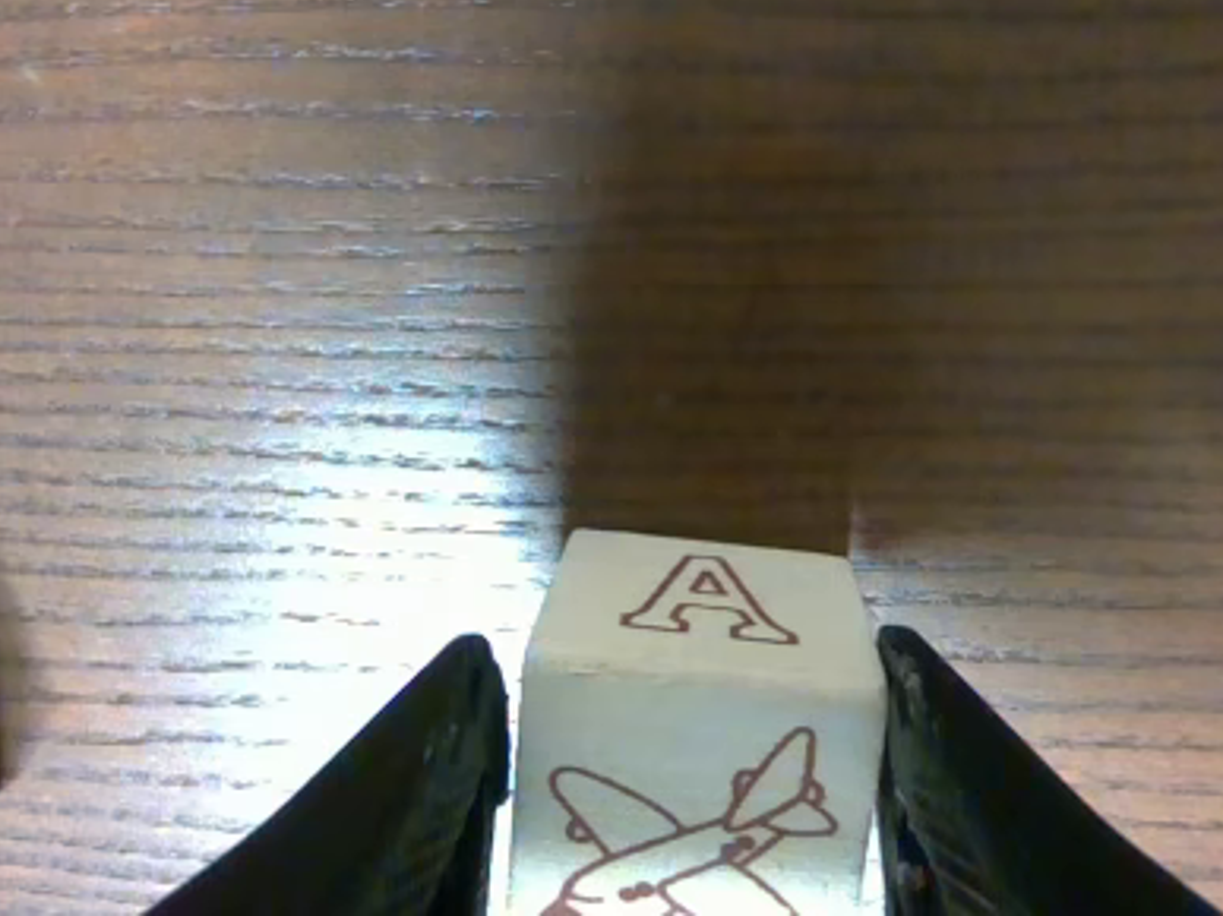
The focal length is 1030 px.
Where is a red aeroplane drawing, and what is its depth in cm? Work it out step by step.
Location: (671, 870)
Edges: (570, 821), (835, 821)
Apparent span = 835 - 570 = 265 px
Physical span ≈ 2.1 cm
Distance from the camera = focal length * physical span / apparent span = 1030 * 2.1 / 265 = 8.2 cm
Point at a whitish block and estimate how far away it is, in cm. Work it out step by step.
Location: (699, 674)
Edges: (523, 720), (879, 749)
Apparent span = sqrt((879 - 523)^2 + (749 - 720)^2) = 357 px
Physical span ≈ 2.9 cm
Distance from the camera = focal length * physical span / apparent span = 1030 * 2.9 / 357 = 8.4 cm
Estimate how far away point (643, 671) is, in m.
0.081
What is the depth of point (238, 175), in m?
0.107
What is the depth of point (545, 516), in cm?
11.2
